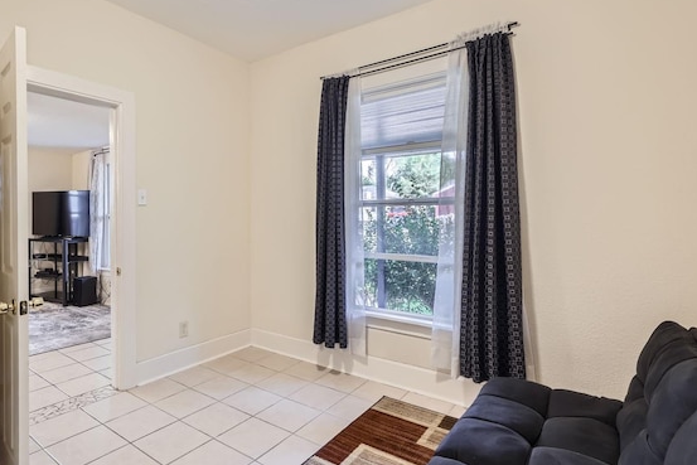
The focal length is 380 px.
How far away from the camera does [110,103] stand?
2.59 m

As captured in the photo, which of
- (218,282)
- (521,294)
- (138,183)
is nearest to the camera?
(521,294)

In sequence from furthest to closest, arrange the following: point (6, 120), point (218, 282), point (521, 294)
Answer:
point (218, 282), point (521, 294), point (6, 120)

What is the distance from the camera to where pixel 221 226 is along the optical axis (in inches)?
134

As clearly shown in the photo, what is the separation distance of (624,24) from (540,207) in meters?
1.03

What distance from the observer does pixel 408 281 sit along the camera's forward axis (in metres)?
2.87

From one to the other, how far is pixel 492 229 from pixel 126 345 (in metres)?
2.61

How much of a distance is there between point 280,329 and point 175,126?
1.95 meters

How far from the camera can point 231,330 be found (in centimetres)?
352

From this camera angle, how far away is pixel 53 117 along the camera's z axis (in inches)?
180

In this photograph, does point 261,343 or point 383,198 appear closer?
point 383,198

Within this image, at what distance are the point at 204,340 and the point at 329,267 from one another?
1.33 m

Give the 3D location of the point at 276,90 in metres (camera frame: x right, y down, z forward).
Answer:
(-0.65, -1.30, 3.40)

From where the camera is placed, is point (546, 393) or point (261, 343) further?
point (261, 343)

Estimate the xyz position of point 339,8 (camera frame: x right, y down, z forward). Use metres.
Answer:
(-0.06, -1.59, 2.64)

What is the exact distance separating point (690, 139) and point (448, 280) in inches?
55.5

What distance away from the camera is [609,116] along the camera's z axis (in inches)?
80.8

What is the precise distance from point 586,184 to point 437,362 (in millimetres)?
1400

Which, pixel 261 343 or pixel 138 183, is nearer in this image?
pixel 138 183

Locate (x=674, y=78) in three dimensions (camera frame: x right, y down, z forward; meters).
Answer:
(1.61, -0.76, 1.89)

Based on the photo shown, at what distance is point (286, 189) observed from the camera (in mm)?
3376

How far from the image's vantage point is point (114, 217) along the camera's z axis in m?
2.71

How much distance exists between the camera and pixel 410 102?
8.94 feet
